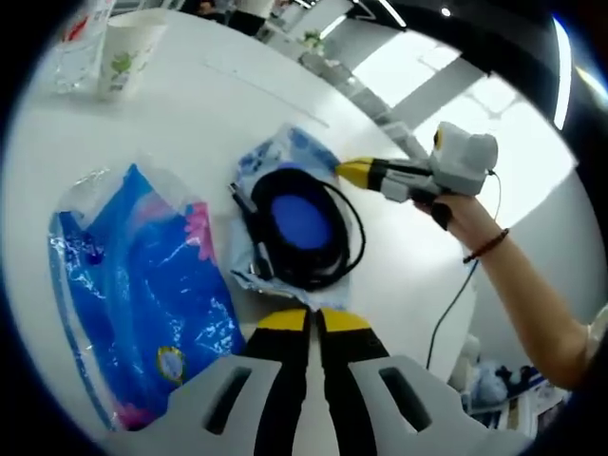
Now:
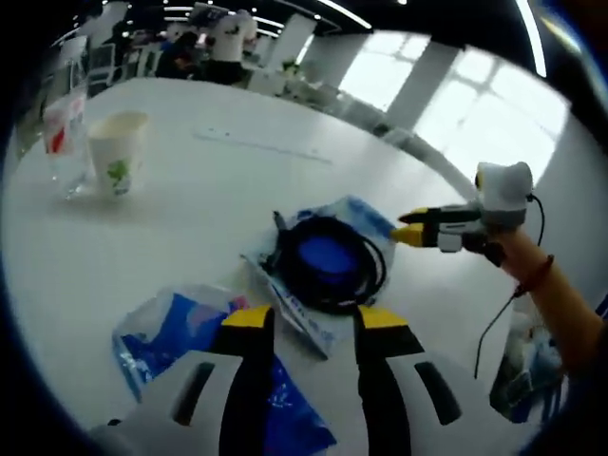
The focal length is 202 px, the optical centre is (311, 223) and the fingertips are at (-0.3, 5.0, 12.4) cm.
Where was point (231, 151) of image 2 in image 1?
[234, 85]
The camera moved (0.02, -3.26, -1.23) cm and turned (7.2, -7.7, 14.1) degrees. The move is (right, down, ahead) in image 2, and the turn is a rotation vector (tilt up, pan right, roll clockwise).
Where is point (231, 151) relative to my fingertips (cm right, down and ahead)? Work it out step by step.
Same point in image 1: (234, 85)
Lens distortion: too large to triangulate
Estimated depth ~ 29.1 cm
Right of the camera ~ -12.9 cm
Down from the camera ~ -11.5 cm
Offset = (right, down, depth) - fingertips = (-12.9, -11.5, 29.1) - (-0.3, 5.0, 12.4) = (-12.6, -16.5, 16.7) cm
Would the fingertips close on that exact spot? no
